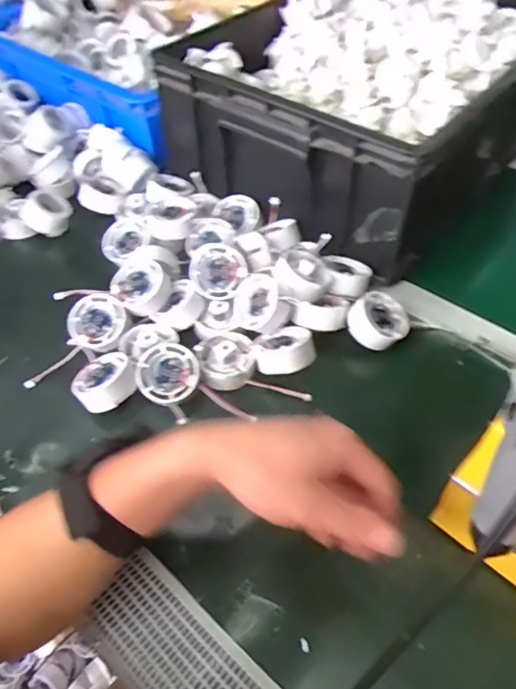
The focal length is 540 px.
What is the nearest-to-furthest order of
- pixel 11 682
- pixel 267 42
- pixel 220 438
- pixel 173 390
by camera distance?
pixel 220 438 < pixel 173 390 < pixel 267 42 < pixel 11 682

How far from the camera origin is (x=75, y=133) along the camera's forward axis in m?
0.752

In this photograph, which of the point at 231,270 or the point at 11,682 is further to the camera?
the point at 11,682

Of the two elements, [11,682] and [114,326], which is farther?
[11,682]

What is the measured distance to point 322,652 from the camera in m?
0.367

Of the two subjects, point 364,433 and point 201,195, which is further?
point 201,195

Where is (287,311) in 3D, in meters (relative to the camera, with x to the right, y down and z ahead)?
(0.029, -0.032, 0.528)

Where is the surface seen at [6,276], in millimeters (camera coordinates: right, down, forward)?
(-316, -86, 675)

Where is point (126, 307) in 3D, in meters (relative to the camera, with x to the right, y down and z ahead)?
(-0.133, -0.037, 0.543)

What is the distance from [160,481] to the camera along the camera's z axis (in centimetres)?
33.7

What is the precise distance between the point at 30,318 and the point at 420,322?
450mm

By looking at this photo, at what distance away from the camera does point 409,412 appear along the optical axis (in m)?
0.564

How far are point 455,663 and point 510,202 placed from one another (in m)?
0.620

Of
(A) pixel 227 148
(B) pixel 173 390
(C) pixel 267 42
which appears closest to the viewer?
(B) pixel 173 390

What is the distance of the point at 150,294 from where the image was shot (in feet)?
1.794

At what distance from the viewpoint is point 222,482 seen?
0.336 metres

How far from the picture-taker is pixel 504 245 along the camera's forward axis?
0.806 m

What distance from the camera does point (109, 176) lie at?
0.723 meters

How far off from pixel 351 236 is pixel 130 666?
1.445 ft

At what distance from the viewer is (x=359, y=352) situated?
1.800ft

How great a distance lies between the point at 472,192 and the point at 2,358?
2.004 ft

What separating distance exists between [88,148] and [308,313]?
40.8 cm

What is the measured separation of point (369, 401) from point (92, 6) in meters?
0.782
